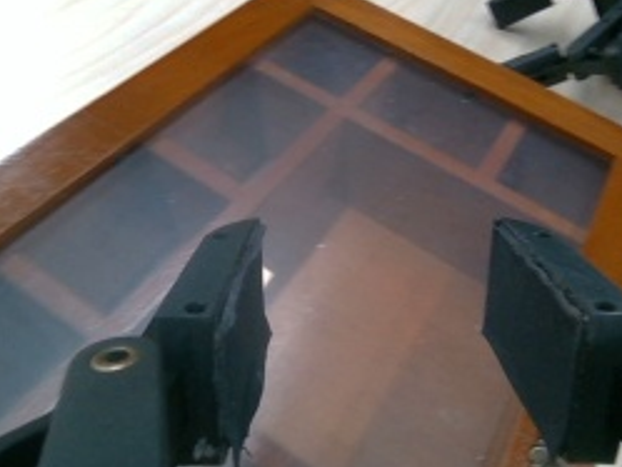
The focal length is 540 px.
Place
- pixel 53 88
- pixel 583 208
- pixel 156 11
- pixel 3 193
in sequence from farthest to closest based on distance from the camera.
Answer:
pixel 156 11 > pixel 53 88 > pixel 583 208 > pixel 3 193

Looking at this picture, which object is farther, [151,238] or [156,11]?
[156,11]

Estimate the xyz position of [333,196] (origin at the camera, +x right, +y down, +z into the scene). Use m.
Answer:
(0.009, -0.014, 0.202)

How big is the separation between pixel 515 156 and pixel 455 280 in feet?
0.239

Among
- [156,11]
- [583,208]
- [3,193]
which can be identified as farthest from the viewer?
[156,11]

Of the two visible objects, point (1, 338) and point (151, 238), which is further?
point (151, 238)

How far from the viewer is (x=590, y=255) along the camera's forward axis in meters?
0.195

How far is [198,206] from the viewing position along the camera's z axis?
0.617 feet

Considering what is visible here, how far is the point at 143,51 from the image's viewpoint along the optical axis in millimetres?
312

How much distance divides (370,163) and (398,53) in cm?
7.3

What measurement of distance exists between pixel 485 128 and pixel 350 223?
85 millimetres

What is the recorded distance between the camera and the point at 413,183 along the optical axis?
0.212 metres

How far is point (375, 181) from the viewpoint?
20.9cm

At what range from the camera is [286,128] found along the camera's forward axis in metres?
0.218

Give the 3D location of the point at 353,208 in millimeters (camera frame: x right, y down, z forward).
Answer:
(16, -9, 200)

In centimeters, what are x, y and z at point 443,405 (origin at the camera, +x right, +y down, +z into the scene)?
(3.9, 5.1, 15.9)

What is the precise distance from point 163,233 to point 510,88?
169mm

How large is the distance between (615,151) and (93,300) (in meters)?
0.214

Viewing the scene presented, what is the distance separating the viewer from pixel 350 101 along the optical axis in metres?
0.233

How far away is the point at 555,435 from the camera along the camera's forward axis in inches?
3.08

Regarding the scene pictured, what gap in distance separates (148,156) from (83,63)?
0.450 feet

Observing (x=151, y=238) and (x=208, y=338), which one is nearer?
(x=208, y=338)

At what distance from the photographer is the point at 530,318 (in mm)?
86
